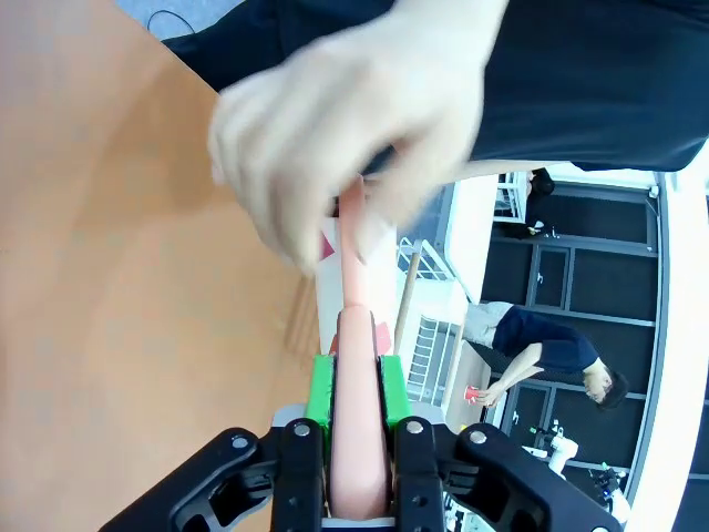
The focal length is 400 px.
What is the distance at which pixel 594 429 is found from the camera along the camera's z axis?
3.804m

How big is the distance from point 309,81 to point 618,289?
509.8 cm

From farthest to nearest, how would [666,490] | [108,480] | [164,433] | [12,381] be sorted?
[666,490]
[164,433]
[108,480]
[12,381]

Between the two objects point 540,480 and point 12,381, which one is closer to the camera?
point 540,480

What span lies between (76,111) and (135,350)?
242 mm

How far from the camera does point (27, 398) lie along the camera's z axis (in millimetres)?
260

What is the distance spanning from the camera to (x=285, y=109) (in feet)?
0.579

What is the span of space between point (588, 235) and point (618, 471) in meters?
2.905

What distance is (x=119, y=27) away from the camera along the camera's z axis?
29.1 cm

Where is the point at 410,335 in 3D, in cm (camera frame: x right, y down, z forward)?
(14.6, 15.9, 100.7)

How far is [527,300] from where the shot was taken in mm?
4523

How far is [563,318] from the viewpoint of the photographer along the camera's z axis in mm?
4329

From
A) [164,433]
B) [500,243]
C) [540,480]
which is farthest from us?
[500,243]

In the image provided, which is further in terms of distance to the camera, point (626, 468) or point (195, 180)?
point (626, 468)

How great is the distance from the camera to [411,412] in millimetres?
119

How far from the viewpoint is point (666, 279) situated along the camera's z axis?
374.5 cm

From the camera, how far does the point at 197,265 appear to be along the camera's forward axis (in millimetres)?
433

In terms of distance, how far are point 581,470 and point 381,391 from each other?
16.303 feet

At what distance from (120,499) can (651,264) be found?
17.653ft

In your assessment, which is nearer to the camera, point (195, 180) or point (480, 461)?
point (480, 461)

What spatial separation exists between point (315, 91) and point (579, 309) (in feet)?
16.205

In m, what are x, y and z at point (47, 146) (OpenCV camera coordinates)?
(-0.260, -0.107, 0.261)

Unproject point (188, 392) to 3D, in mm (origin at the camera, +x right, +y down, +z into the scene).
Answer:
(-194, 142, 435)
